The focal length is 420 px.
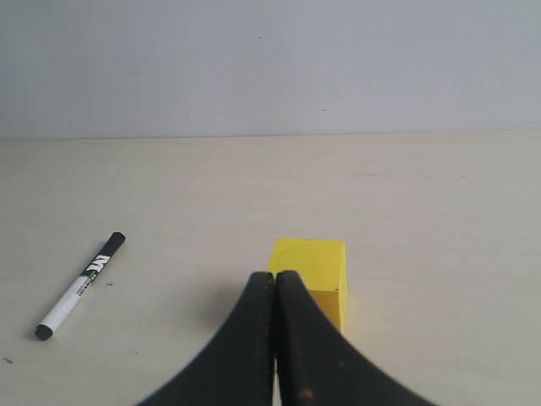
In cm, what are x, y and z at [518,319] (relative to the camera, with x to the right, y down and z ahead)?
(19.1, 10.2, 32.3)

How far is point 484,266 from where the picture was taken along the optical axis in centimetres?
37.5

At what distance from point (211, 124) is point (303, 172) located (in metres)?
0.21

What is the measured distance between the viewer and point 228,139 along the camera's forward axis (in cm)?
69.3

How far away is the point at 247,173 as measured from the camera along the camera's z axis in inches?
22.85

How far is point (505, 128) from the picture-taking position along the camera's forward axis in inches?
23.54

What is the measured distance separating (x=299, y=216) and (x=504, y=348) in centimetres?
23.6

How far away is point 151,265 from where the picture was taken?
426 millimetres

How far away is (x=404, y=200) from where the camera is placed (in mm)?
482

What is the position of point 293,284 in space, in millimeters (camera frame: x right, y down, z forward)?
(6, 25, 106)

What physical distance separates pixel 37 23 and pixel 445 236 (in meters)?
0.68

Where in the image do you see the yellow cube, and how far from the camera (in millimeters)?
(313,266), 310 millimeters

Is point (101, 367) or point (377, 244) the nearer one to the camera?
point (101, 367)

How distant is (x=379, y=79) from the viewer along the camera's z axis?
0.60 metres

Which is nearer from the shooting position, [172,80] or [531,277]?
[531,277]

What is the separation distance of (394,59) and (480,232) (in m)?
0.28

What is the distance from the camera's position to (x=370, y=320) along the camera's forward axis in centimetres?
33.3

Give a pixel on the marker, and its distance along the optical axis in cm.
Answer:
[82, 283], 40.0 cm

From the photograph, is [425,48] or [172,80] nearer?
[425,48]
